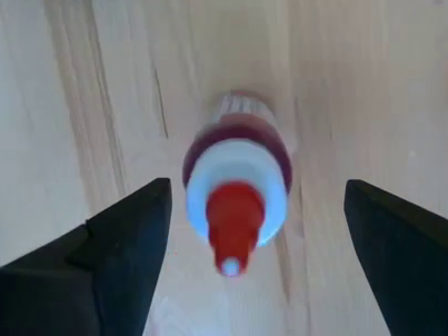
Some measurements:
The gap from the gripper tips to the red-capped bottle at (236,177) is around 2.4 centimeters.
